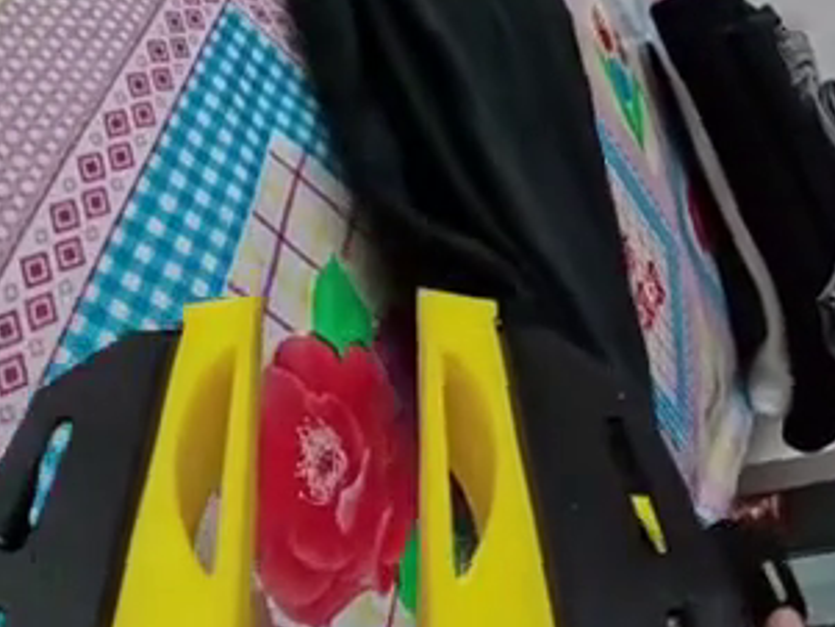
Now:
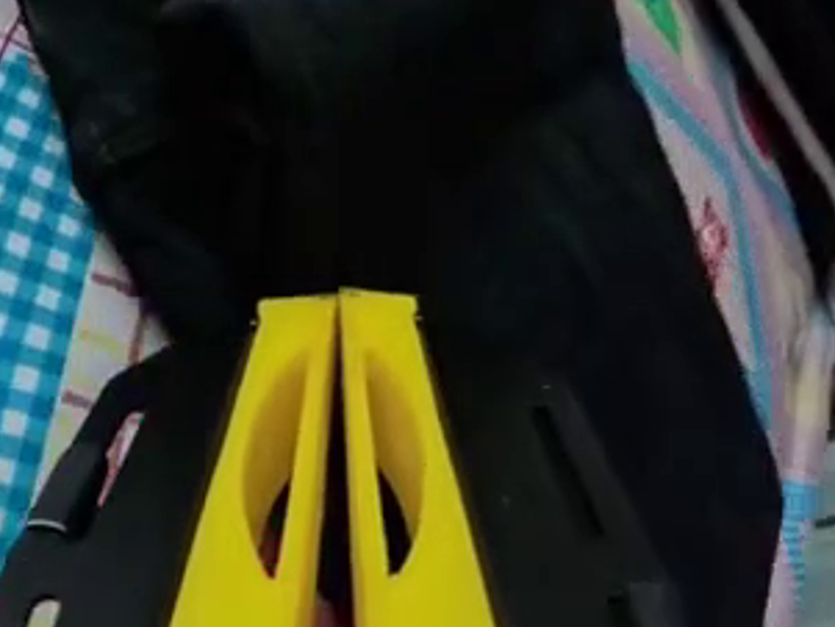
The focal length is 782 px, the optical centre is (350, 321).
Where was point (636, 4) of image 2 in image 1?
[613, 101]
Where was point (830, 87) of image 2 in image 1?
[768, 194]
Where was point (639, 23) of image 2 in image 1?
[613, 118]
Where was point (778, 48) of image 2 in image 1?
[726, 156]
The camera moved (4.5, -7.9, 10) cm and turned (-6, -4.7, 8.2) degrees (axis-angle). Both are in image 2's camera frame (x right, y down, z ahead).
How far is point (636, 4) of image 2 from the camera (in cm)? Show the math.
Same point in image 1: (613, 101)
Lens distortion: too large to triangulate
Estimated depth ~ 62.4 cm
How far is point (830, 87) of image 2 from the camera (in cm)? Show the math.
Same point in image 1: (768, 194)
Lens distortion: too large to triangulate
Estimated depth ~ 77.8 cm
